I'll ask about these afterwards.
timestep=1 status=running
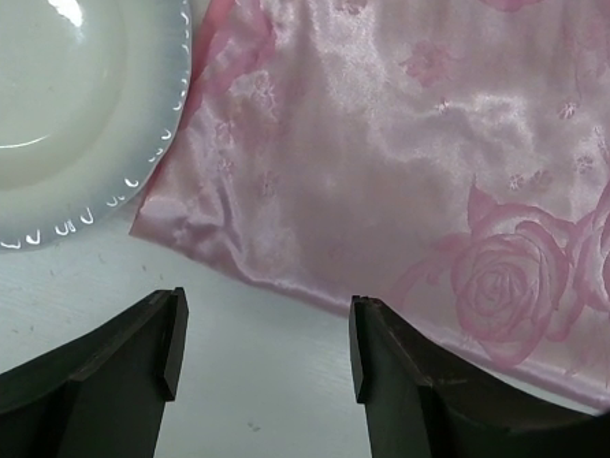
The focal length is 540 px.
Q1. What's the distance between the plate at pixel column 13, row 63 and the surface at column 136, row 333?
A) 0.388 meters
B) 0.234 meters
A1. B)

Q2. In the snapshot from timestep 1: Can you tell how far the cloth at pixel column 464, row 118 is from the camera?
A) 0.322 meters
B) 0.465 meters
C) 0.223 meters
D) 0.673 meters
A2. A)

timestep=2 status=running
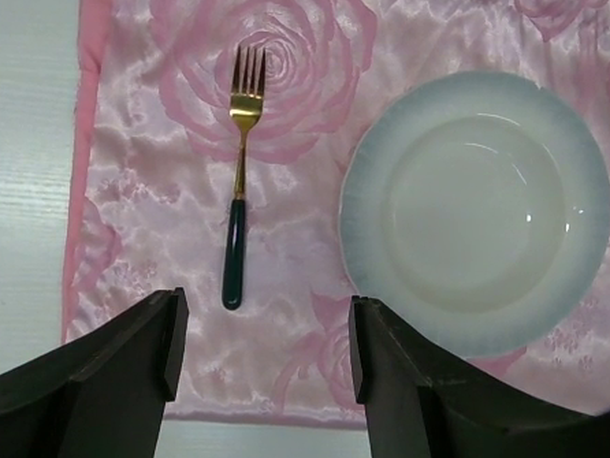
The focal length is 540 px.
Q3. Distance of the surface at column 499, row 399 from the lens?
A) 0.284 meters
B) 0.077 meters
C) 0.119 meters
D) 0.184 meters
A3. B)

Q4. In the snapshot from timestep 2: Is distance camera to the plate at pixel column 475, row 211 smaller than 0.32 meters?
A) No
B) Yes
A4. A)

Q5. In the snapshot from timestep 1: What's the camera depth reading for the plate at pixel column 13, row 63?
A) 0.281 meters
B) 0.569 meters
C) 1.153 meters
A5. A)

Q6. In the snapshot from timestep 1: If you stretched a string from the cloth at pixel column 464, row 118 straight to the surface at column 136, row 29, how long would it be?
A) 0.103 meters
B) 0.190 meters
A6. B)

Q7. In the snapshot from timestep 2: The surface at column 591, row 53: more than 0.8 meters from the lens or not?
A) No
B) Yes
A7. A)

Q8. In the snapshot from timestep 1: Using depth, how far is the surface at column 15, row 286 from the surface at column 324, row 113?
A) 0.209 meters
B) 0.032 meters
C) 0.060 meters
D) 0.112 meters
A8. A)

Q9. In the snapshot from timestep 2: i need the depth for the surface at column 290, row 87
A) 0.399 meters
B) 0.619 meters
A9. A)

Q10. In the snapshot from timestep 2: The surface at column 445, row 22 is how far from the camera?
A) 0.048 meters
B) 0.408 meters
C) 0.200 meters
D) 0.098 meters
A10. B)

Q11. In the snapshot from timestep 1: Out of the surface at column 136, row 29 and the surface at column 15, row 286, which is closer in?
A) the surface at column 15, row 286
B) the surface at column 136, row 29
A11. B)

